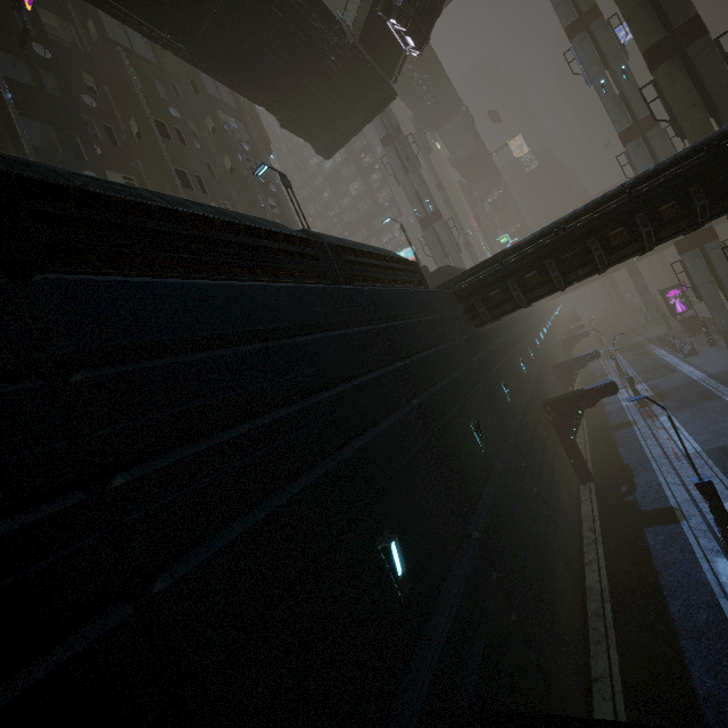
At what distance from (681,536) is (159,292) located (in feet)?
60.3

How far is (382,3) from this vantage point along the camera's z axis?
1836 cm

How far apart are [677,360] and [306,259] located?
1615 inches

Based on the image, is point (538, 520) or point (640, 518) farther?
point (640, 518)

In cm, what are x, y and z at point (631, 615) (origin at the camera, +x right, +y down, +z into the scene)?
(830, 780, 1127)

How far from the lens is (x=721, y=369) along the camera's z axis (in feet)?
90.2

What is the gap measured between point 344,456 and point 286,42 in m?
20.7

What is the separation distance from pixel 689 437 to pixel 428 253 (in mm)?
41204

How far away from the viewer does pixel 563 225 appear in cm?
1188

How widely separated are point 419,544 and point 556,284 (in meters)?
10.4

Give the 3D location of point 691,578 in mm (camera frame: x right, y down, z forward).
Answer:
(10458, 6857, 11641)

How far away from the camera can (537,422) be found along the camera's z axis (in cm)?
1738

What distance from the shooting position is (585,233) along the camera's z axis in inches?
461

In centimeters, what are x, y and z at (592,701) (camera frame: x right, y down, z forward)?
(592, 876, 945)

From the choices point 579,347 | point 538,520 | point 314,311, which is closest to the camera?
point 314,311

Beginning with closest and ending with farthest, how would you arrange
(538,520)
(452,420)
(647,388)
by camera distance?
(452,420) < (538,520) < (647,388)

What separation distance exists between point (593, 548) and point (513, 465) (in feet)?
22.9

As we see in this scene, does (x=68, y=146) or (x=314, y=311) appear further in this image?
(x=68, y=146)

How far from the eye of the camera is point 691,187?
10.7 metres

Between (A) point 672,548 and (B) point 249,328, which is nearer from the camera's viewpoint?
(B) point 249,328

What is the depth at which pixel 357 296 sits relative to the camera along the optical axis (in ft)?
25.2

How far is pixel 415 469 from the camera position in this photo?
285 inches

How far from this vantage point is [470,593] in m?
6.64
